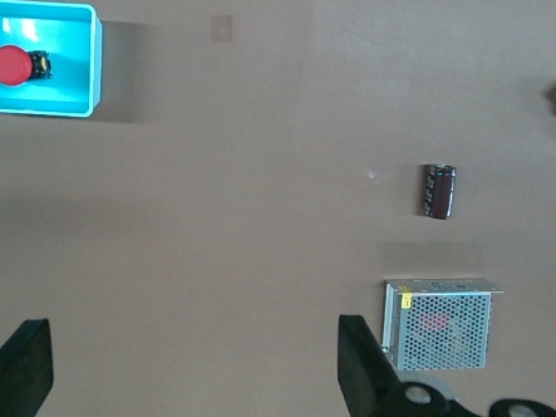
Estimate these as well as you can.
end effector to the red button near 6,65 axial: 30.2 cm.
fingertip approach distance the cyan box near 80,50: 38.4 cm.
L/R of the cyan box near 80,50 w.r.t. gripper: Left.
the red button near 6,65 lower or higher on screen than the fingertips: Higher.
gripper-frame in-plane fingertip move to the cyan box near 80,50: Left 15.3 cm; up 13.3 cm.
